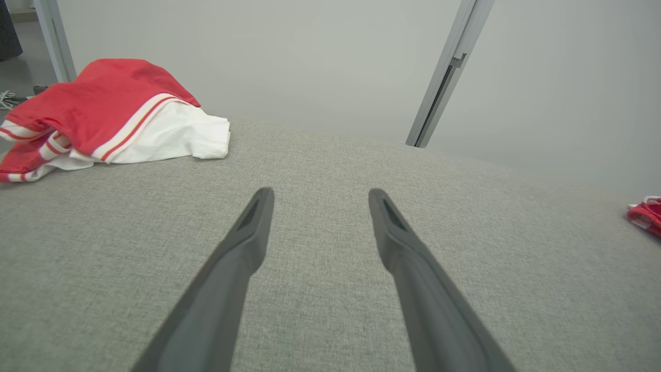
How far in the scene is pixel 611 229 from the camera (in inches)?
12.21

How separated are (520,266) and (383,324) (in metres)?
0.151

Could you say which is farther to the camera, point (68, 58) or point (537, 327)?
point (68, 58)

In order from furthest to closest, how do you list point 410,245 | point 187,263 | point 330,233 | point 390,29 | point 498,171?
point 390,29 > point 498,171 > point 330,233 > point 187,263 > point 410,245

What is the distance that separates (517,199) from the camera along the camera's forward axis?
0.325 m

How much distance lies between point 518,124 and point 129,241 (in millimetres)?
855

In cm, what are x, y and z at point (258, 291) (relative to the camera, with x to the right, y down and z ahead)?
(-4.8, 7.7, 17.0)

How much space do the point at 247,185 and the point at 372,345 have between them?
0.176m

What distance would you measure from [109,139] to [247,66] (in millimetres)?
462

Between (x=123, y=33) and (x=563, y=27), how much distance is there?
1.063 m

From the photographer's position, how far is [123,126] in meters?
0.269

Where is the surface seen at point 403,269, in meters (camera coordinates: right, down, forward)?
(0.021, 0.026, 0.072)

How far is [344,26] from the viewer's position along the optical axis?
580 mm

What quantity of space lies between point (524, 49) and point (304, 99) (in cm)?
54.8

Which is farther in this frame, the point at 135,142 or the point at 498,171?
the point at 498,171

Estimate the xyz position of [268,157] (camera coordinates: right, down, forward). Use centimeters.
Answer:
(-7.3, -2.5, 30.2)

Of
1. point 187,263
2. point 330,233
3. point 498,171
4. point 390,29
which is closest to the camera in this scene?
point 187,263

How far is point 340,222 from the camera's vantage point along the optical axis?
9.10 inches

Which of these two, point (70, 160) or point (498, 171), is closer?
point (70, 160)

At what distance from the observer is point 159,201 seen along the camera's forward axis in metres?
0.218

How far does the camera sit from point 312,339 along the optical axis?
0.502 ft

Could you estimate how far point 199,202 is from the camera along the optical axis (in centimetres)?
22.4

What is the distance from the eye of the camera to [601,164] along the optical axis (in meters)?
0.721
